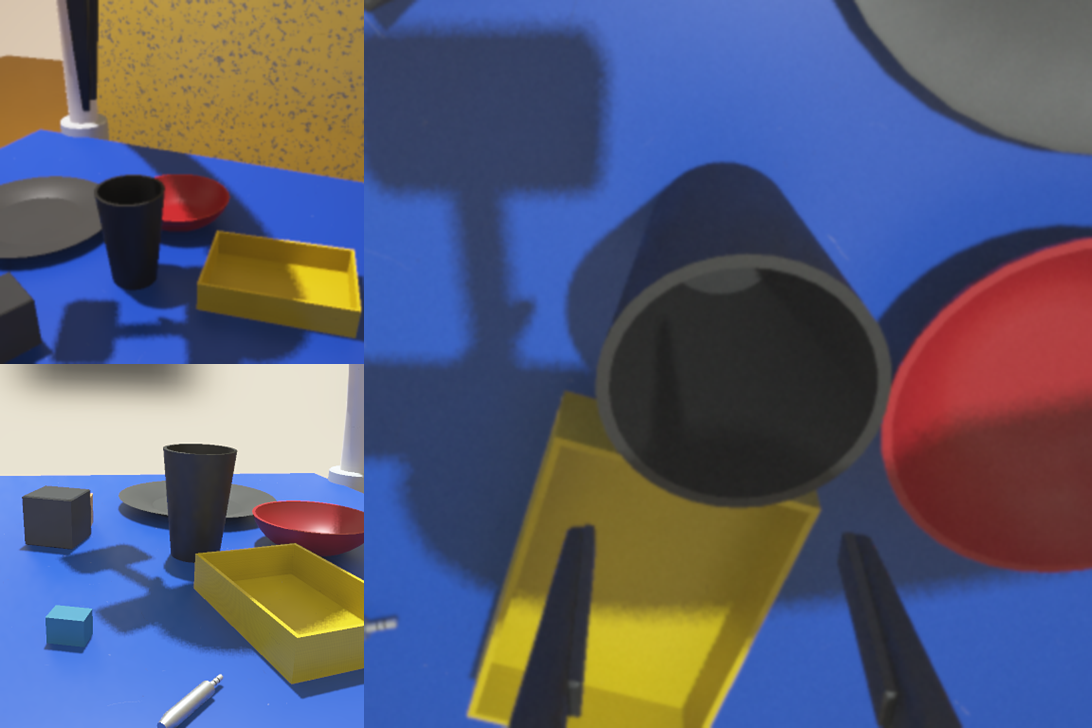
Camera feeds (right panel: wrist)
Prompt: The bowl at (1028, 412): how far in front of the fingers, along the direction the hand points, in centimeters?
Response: 18.0 centimeters

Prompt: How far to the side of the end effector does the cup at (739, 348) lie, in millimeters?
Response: Right by 18 millimeters

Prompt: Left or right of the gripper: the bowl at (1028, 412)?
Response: Right

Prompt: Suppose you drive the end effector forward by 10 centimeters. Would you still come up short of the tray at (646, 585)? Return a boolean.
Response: True

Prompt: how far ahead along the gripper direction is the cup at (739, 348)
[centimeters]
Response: 14.9 centimeters

